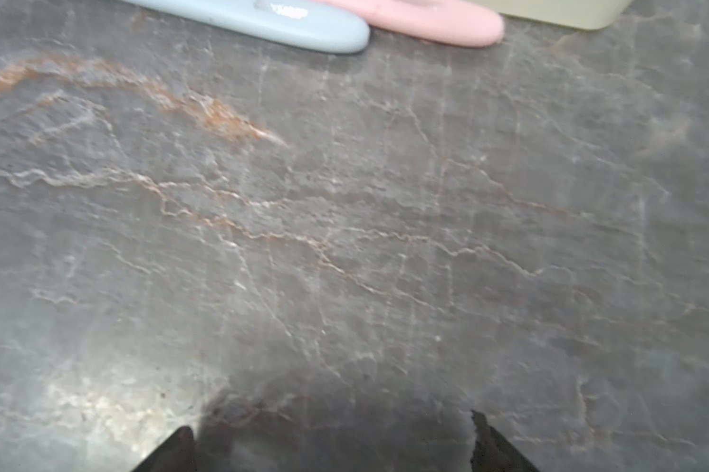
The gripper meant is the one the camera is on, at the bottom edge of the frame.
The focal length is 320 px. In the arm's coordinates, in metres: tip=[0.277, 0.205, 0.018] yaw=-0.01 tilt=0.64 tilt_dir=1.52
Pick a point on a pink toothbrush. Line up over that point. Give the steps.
Pink toothbrush: at (420, 14)
Going straight down, the gripper lands at: (333, 440)
Offset right in the picture: about 0.029 m
Offset up in the picture: about 0.136 m
Picture right, in the arm's axes = (cos(yaw), sin(yaw)) = (cos(-0.01), sin(-0.01)) = (1.000, -0.010)
Picture up, in the arm's axes = (-sin(yaw), cos(yaw)) = (0.010, 1.000)
Move = offset right * picture right + offset up * picture up = 0.029 * (1.000, -0.010) + 0.136 * (0.010, 1.000) = (0.030, 0.136) m
Target = tip + move = (0.277, 0.205) + (0.030, 0.136) = (0.307, 0.341) m
Length of the move = sqrt(0.030^2 + 0.136^2) = 0.139 m
Lined up already (within 0.02 m)? 0.139 >= 0.02, so no
